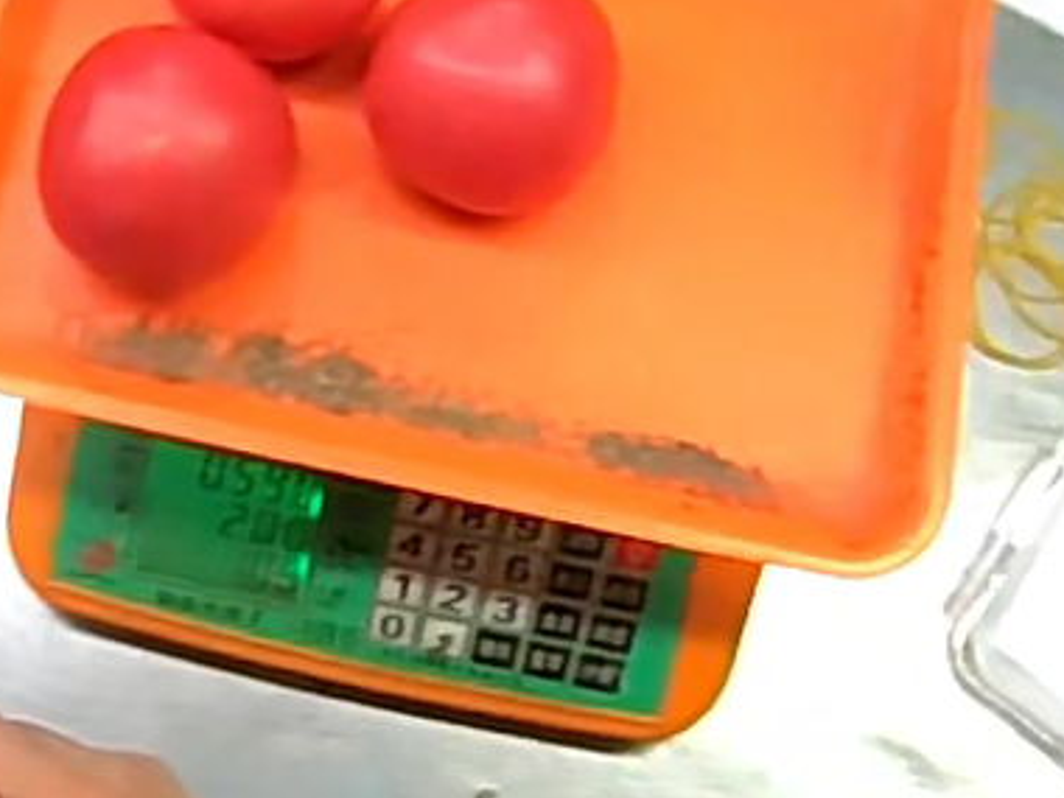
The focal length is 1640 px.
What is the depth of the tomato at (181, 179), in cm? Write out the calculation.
Edges: (162, 24), (162, 301)
Real size ≈ 7.6 cm
Size in pixels = 301 − 24 = 277 px
Depth = focal length × real size ÷ size in pixels = 1640 × 7.6 ÷ 277 = 45.0 cm
